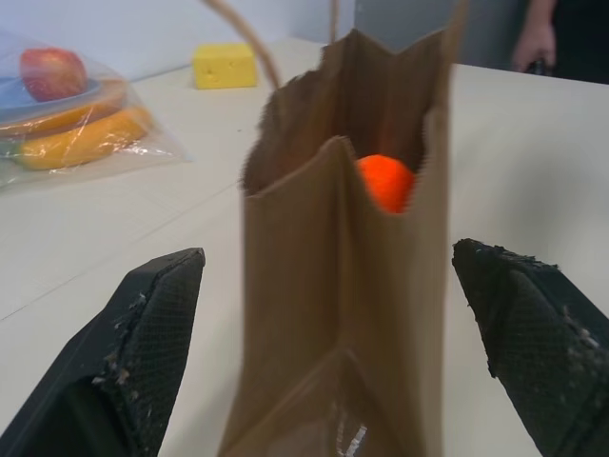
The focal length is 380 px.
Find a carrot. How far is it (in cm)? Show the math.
Position in the image: (77, 147)
Edges: (22, 163), (150, 121)
Size in the image = √((150 - 22)² + (163 - 121)²) = 135 px
Actual size ≈ 14.6 cm
Depth = focal length · actual size / size in the image = 380 · 14.6 / 135 = 41.1 cm
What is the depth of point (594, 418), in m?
0.061
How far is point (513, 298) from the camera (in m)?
0.075
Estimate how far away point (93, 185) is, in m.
0.380
